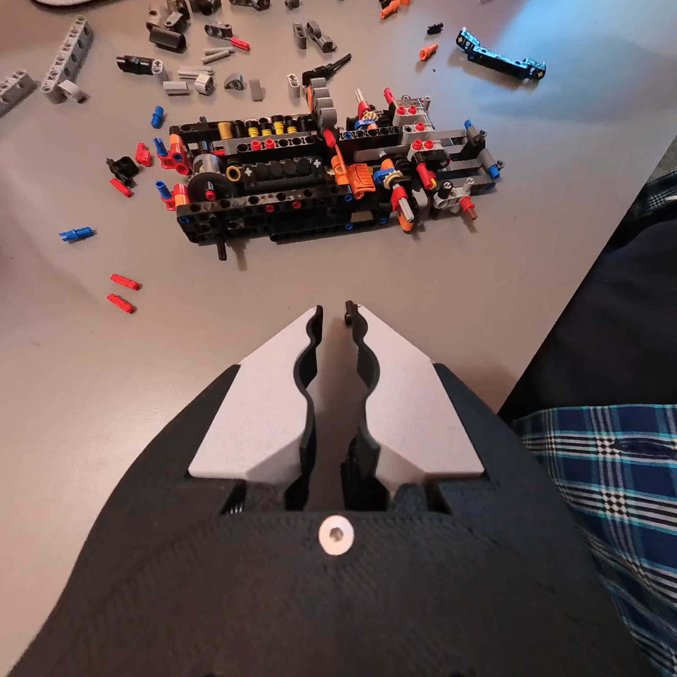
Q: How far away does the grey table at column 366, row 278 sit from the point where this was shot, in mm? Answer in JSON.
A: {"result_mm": 186}
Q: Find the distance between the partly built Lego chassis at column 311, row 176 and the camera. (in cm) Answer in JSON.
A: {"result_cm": 16.9}
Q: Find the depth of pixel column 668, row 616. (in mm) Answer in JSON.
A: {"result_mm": 104}
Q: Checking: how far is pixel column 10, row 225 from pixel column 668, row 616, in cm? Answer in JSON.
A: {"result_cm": 37.2}
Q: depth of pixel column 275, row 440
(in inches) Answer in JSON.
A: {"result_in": 2.7}
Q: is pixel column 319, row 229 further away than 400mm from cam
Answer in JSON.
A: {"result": false}
